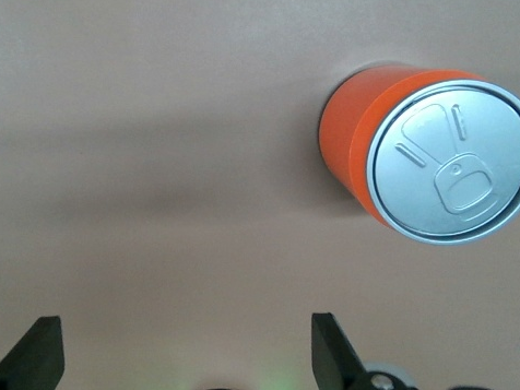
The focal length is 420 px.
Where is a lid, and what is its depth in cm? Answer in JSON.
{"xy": [455, 164], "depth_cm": 40.7}
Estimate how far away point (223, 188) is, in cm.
63.9
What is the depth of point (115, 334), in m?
0.713
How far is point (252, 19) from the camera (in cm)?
57.7
